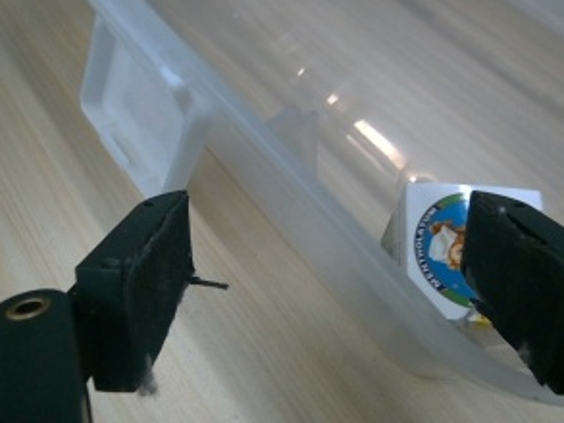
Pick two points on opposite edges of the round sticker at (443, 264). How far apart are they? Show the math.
Actual size ≈ 3.2 cm
Opposite edges: (438, 202), (446, 299)
Apparent size = √((446 − 438)² + (299 − 202)²) = 97 px
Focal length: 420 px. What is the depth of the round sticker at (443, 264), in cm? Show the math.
Distance from the camera = focal length × actual size / apparent size = 420 × 3.2 / 97 = 13.9 cm
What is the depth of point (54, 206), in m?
0.222
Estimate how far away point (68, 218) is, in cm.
21.9
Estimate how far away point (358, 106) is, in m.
0.237
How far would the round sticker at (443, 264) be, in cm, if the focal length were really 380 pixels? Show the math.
Distance from the camera = focal length × actual size / apparent size = 380 × 3.2 / 97 = 12.5 cm
